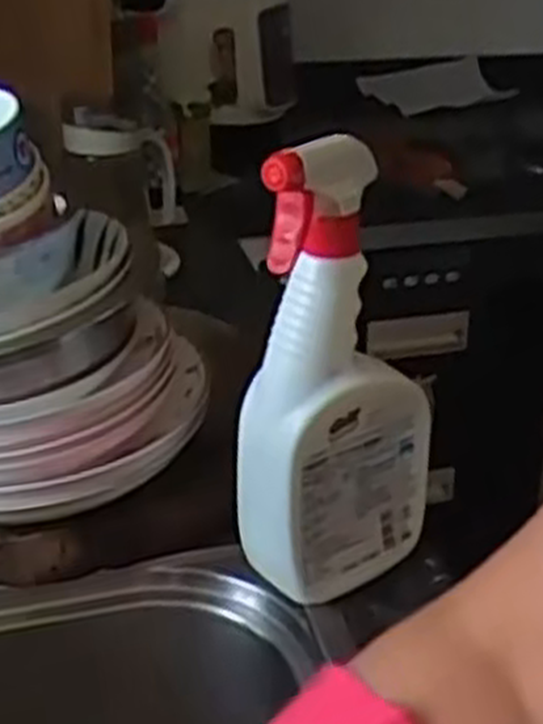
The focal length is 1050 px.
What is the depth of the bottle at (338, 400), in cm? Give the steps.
Endpoints: (335, 134), (332, 599)
Physical size ≈ 26.5 cm
Size in the image = √((335 - 332)² + (599 - 134)²) = 465 px
Distance from the camera = focal length · physical size / size in the image = 1050 · 26.5 / 465 = 59.8 cm
